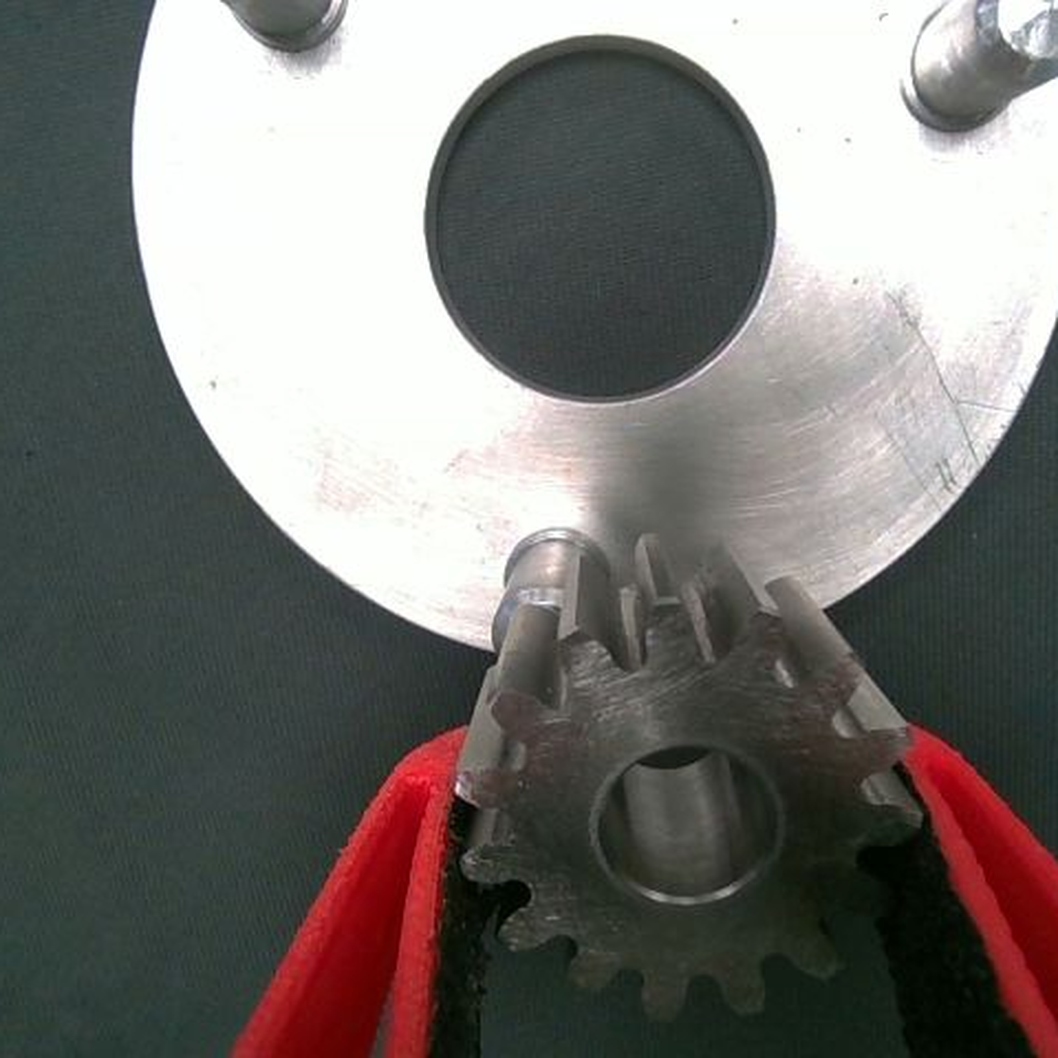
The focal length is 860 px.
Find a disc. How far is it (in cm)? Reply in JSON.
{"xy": [876, 373], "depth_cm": 12.9}
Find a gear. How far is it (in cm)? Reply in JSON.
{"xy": [673, 843], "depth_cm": 8.0}
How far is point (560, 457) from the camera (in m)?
0.134
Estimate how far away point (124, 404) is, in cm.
13.7
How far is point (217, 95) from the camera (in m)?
0.120
